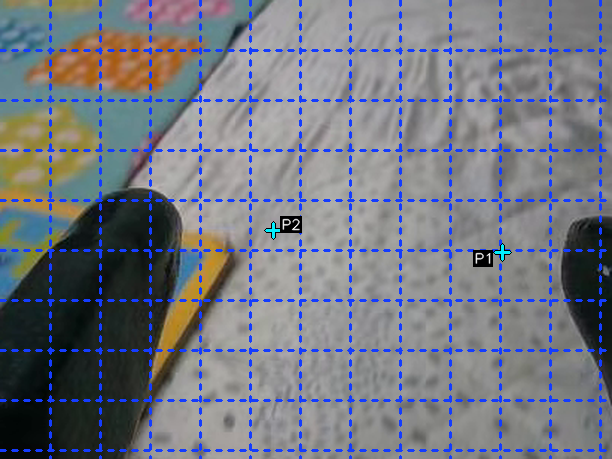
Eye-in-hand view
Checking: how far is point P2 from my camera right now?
Point P2 sits about 15.5 in away.
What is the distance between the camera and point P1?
14.7 in from the camera.
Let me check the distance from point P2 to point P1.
Straight line: 5.8 in.
